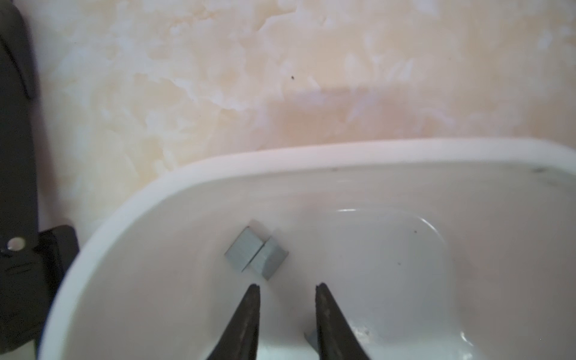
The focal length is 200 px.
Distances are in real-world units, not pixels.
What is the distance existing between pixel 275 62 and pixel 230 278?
0.120 m

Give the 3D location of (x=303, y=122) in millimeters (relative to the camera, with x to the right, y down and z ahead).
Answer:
(10, -31, 117)

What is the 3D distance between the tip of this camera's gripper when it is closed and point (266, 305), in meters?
0.020

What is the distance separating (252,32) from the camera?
123 mm

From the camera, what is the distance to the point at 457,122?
115mm

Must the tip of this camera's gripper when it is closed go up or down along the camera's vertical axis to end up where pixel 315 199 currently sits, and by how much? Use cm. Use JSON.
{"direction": "up", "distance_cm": 4.0}

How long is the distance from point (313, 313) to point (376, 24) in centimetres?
16.0

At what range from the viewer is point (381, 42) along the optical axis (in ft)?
0.394

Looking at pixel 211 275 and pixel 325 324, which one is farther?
pixel 211 275

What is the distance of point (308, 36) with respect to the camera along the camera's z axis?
0.122 m

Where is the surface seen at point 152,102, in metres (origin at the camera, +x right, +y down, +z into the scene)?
(-0.080, -0.044, 0.121)

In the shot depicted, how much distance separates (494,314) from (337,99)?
0.134 m

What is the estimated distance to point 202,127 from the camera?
119mm

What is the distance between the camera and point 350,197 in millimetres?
110

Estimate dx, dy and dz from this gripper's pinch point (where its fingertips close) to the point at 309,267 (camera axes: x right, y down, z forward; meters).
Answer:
(0.014, -0.007, 0.014)

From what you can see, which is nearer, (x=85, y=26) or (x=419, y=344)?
(x=419, y=344)

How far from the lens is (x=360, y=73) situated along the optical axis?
119 millimetres

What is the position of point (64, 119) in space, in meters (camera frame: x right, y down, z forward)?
(-0.134, -0.034, 0.121)

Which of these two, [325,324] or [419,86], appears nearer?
[325,324]

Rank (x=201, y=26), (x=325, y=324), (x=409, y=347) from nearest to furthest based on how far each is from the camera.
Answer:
1. (x=325, y=324)
2. (x=409, y=347)
3. (x=201, y=26)

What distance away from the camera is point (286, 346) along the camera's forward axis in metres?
0.106

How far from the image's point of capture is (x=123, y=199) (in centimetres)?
11.6

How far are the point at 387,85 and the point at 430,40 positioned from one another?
0.037m

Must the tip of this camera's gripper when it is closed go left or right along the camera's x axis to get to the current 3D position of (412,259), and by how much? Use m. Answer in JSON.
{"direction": "right", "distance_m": 0.068}

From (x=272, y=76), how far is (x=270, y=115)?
2.3 centimetres

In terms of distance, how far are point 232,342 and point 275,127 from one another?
3.72 inches

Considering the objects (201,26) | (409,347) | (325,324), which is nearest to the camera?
(325,324)
